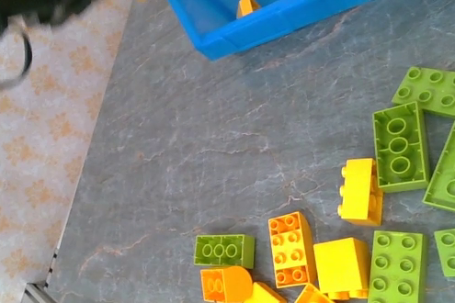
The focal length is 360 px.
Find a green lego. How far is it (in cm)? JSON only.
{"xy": [443, 93], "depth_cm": 26.7}
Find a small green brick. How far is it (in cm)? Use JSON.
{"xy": [222, 251], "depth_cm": 36.6}
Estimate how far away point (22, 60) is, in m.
0.66
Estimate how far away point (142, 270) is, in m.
0.48
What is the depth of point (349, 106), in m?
0.33
